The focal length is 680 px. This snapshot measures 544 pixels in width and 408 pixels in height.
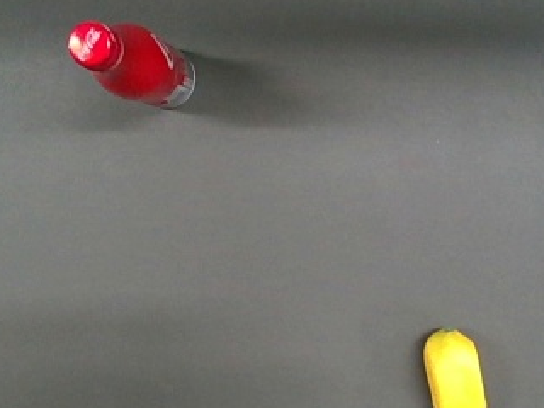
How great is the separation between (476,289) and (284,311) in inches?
6.95

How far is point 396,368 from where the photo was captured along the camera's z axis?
619mm

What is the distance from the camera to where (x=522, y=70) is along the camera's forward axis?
1.926 ft

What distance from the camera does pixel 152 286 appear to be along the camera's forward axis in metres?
0.62

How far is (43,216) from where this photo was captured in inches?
24.52

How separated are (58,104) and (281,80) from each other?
0.20 m

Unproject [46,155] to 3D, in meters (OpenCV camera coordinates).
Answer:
(-0.202, -0.044, 0.618)

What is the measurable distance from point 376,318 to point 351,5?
0.925ft

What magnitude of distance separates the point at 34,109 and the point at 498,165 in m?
0.42

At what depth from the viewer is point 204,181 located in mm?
612

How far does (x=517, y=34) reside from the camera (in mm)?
584

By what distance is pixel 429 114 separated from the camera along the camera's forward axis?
0.59 metres

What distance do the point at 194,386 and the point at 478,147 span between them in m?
0.34

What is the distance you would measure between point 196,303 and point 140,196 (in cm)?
11.1

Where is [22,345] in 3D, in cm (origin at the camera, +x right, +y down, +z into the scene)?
(-23.0, 13.2, 63.8)

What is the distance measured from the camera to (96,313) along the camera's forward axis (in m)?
0.63

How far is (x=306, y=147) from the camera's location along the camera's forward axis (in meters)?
0.60

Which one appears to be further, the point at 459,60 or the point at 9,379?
the point at 9,379

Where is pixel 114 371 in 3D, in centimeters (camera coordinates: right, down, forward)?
(-14.6, 15.6, 63.6)
